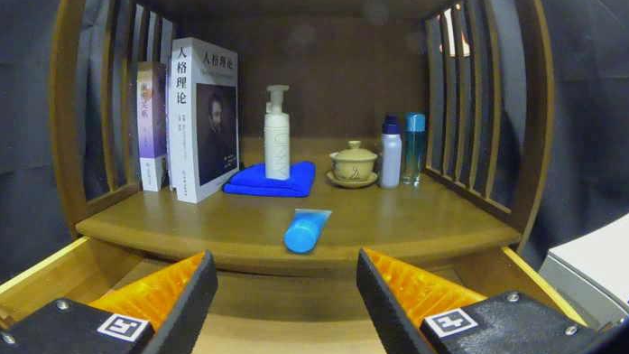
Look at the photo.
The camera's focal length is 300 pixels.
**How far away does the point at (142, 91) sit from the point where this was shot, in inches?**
14.5 in

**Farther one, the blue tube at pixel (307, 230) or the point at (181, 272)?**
the blue tube at pixel (307, 230)

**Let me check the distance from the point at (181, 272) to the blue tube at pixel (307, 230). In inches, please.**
5.8 in

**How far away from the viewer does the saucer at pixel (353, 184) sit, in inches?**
18.2 in

